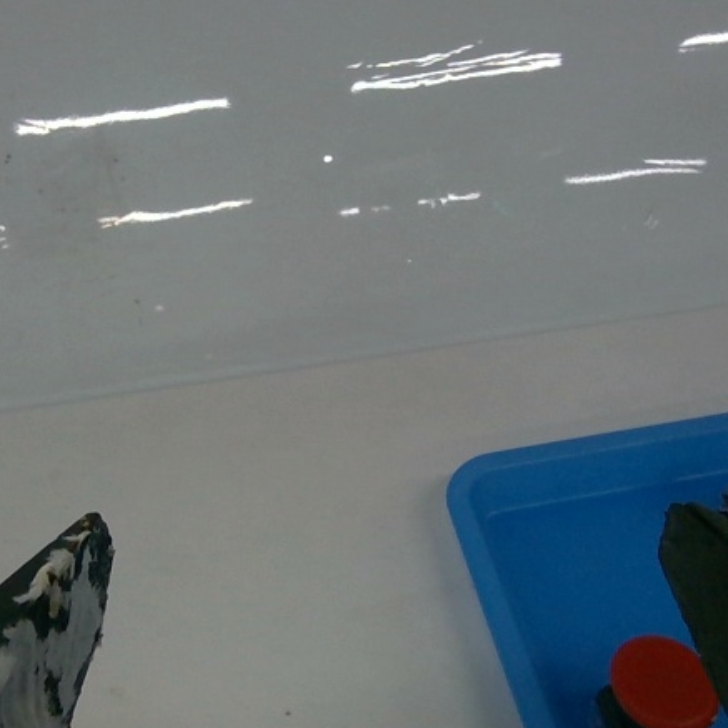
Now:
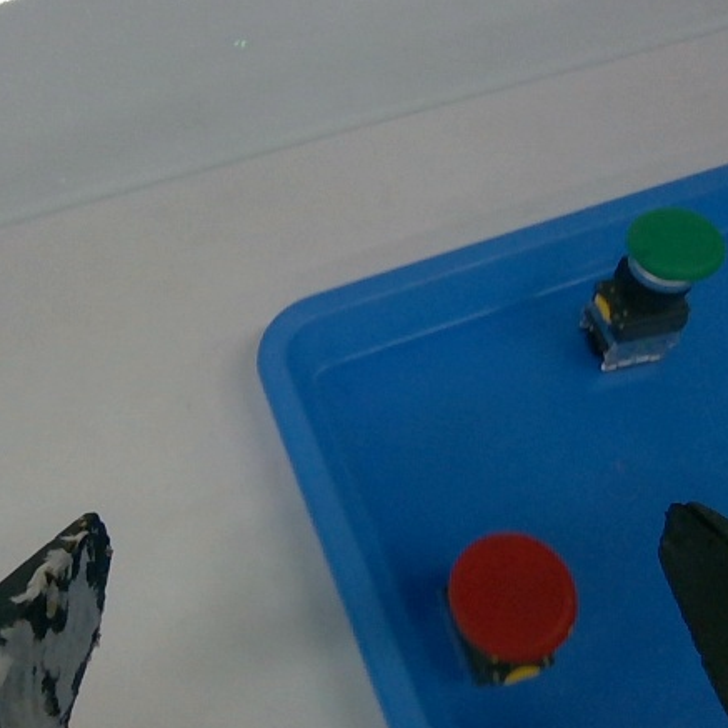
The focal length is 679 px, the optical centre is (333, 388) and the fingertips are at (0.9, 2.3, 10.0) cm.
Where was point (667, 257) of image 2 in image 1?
out of view
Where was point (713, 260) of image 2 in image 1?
out of view
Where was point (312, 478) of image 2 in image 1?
[492, 589]
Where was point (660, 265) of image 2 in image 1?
out of view
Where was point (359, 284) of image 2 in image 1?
[528, 449]
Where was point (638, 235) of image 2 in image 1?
out of view
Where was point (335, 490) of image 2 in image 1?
[511, 601]
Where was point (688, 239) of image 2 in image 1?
out of view
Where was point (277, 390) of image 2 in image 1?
[462, 522]
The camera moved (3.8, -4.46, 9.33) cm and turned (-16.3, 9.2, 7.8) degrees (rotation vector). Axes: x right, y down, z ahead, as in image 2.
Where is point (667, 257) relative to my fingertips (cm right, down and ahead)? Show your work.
Same point in image 1: out of view, so can't triangulate
Depth ≈ 27.2 cm
Right of the camera = (x - centre x) × depth / focal length = (667 - 333) × 27.2 / 679 = 13.4 cm
Down from the camera = (y - centre y) × depth / focal length = (257 - 388) × 27.2 / 679 = -5.2 cm
From the fingertips = (right, down, depth) - fingertips = (13.4, -5.2, 27.2) - (0.9, 2.3, 10.0) = (12.5, -7.5, 17.2) cm
Would the fingertips close on that exact spot? no
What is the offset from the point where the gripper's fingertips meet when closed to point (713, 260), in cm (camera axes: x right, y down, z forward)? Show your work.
Same point in image 1: out of view, so can't triangulate
Depth ≈ 27.1 cm
Right of the camera ≈ 15.3 cm
Down from the camera ≈ -5.2 cm
From the fingertips = (right, down, depth) - fingertips = (15.3, -5.2, 27.1) - (0.9, 2.3, 10.0) = (14.4, -7.5, 17.1) cm
Would the fingertips close on that exact spot? no
